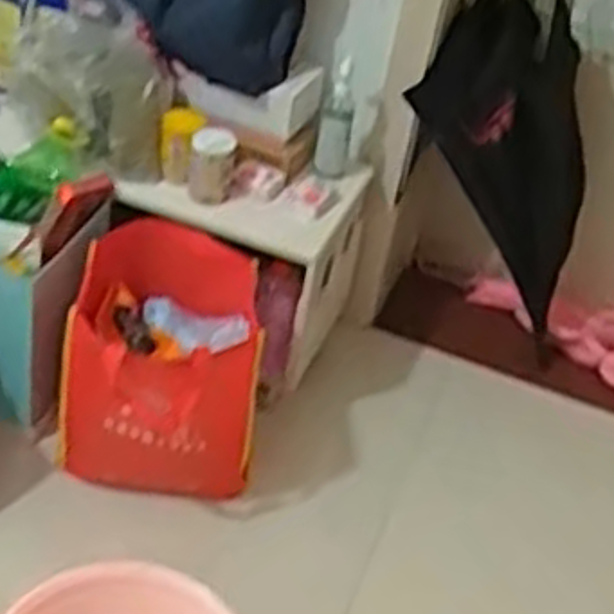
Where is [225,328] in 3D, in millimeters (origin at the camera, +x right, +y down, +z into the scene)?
(-118, 31, 1664)

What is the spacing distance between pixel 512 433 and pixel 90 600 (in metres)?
0.924

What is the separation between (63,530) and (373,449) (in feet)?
1.809

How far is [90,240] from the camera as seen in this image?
5.390 ft

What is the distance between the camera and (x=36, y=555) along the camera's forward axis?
165.7cm

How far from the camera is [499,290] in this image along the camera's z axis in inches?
87.10

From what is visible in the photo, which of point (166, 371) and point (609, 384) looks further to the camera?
point (609, 384)

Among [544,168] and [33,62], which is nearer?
[33,62]

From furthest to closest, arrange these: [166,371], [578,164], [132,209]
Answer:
1. [578,164]
2. [132,209]
3. [166,371]

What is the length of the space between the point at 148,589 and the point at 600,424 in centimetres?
100.4

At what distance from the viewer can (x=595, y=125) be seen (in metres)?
2.028

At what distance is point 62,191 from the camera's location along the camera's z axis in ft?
5.394

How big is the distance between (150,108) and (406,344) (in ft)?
2.239

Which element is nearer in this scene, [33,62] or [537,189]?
[33,62]

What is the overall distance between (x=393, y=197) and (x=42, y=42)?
646mm

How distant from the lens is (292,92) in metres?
1.723

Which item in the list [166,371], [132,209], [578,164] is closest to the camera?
[166,371]

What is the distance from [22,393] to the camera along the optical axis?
1.693 m

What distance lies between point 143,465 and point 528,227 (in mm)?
810

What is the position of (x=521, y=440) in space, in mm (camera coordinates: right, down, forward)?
(384, 237, 2115)

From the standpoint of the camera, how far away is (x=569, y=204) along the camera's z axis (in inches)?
78.87

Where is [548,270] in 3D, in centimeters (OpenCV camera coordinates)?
(42.8, -6.6, 205.9)

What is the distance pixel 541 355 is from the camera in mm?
2100
